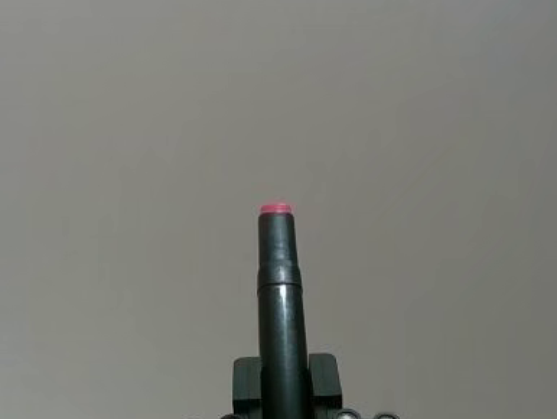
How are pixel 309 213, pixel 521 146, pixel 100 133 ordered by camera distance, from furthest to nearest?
pixel 100 133
pixel 309 213
pixel 521 146

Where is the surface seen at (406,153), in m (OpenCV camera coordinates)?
(0.068, -0.030, 0.303)

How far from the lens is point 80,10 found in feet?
1.115

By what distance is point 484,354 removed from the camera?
11.82 inches

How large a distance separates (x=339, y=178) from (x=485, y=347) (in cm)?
11.8

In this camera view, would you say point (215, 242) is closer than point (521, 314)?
No

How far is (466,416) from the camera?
304 millimetres

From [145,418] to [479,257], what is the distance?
0.720ft

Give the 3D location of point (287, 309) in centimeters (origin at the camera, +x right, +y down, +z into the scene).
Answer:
(0.3, 2.7, 15.6)

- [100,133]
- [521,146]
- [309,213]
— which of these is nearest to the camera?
[521,146]

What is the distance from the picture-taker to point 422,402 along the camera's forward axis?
309mm

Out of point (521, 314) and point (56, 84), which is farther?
point (56, 84)

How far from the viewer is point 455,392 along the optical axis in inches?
12.01

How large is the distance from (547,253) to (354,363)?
0.117 m

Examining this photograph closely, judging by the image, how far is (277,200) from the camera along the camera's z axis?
32.0cm

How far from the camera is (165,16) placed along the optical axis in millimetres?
328

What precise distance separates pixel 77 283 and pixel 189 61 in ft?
0.504

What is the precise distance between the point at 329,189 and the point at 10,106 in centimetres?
20.9

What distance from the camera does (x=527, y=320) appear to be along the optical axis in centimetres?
29.4

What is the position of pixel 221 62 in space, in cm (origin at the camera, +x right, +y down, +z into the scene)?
(-3.2, -8.3, 32.2)

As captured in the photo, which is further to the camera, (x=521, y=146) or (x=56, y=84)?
(x=56, y=84)

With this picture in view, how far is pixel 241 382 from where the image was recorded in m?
0.146

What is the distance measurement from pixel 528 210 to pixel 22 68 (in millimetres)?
307
